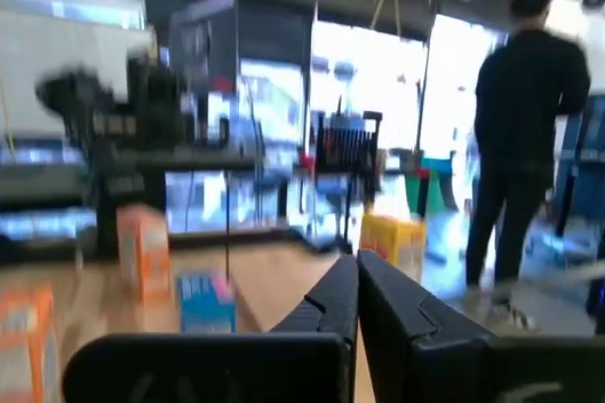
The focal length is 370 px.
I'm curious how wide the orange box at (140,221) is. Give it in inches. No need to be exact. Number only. 3
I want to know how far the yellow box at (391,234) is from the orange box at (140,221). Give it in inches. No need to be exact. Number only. 13
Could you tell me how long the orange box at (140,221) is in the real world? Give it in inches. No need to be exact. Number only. 5
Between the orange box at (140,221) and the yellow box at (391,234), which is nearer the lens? yellow box
